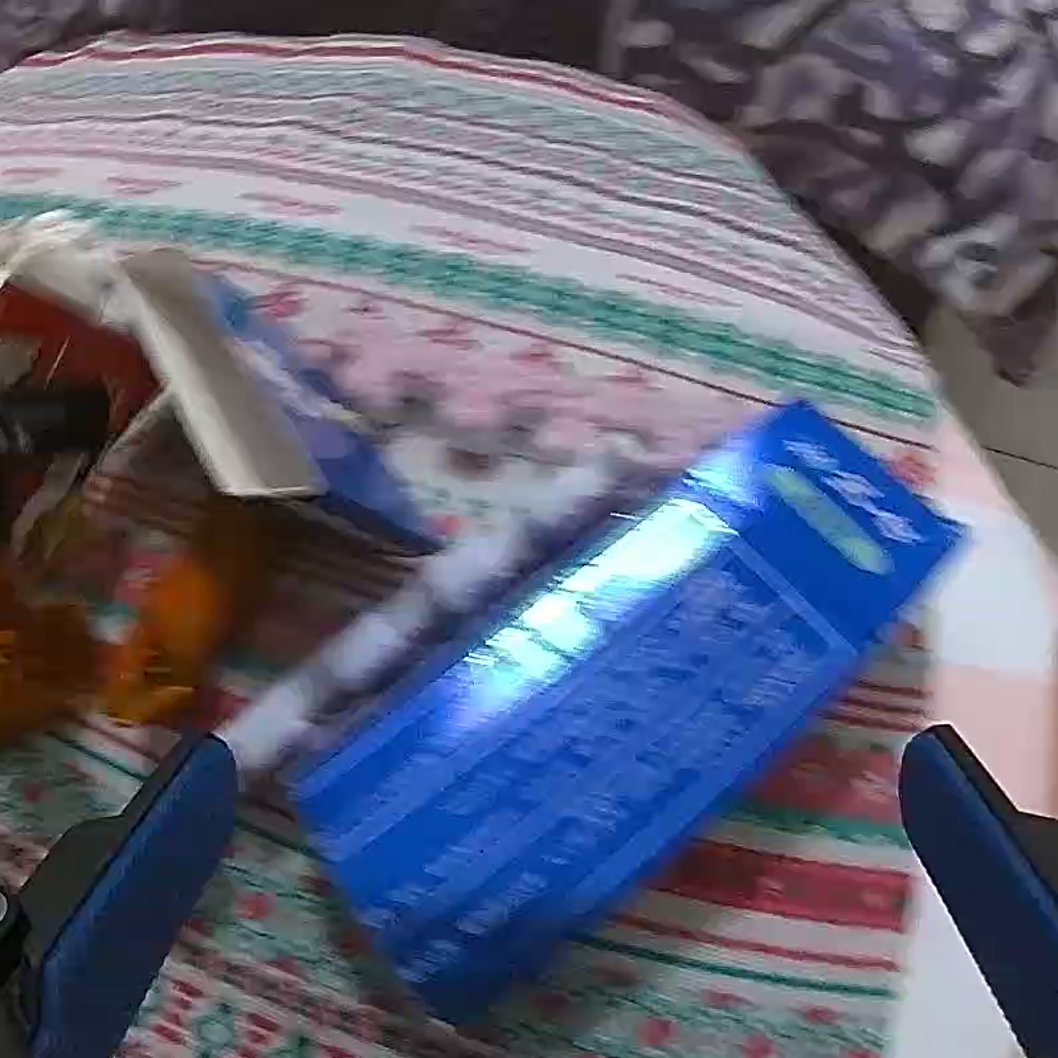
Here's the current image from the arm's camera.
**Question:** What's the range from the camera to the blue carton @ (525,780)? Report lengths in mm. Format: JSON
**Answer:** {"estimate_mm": 137}

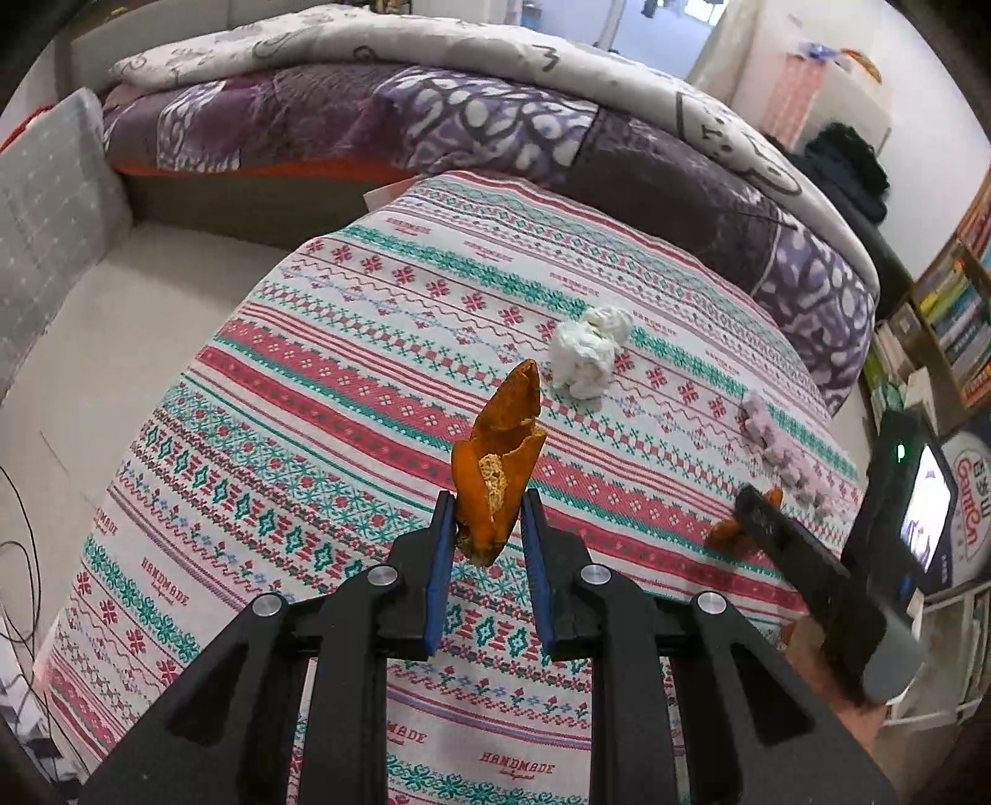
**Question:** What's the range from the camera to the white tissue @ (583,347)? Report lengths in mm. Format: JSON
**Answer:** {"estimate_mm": 221}

